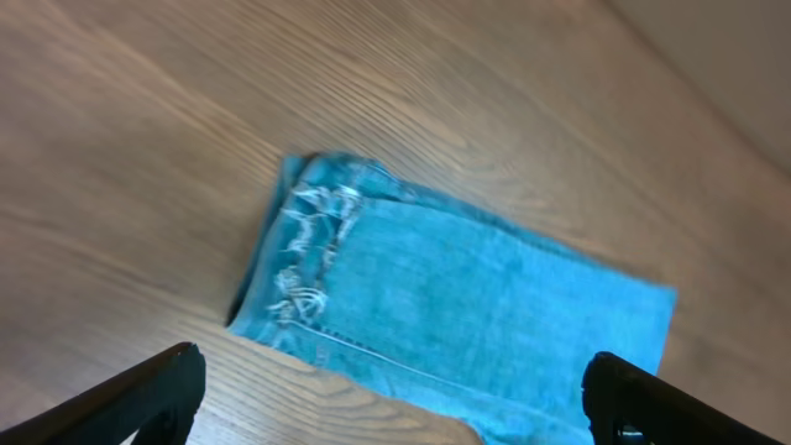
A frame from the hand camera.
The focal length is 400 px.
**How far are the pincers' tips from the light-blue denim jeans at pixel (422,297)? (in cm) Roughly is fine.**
33 cm.

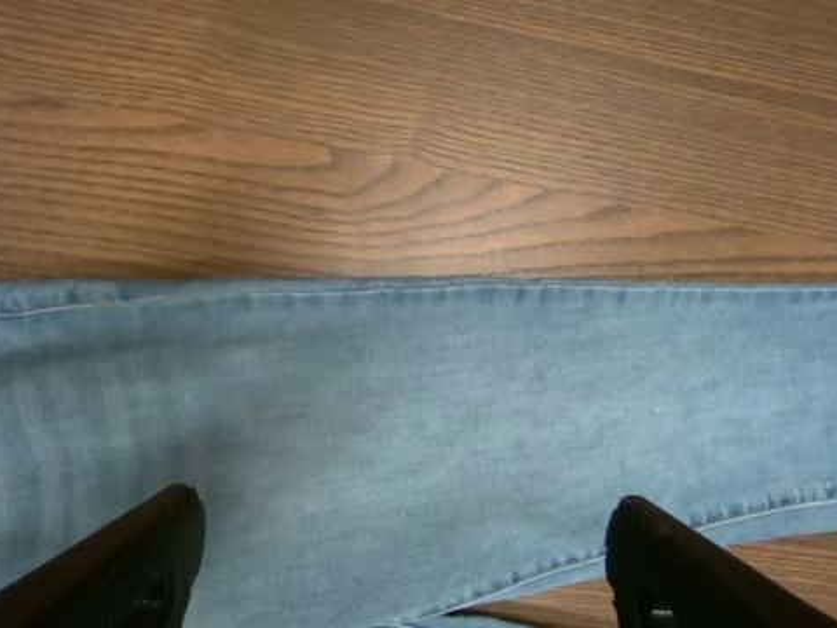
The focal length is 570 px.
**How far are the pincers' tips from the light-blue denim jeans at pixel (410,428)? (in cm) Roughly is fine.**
25 cm.

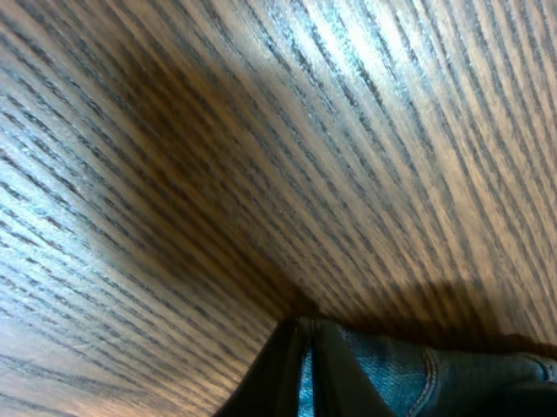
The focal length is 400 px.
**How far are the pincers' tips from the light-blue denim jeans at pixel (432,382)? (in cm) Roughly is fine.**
4 cm.

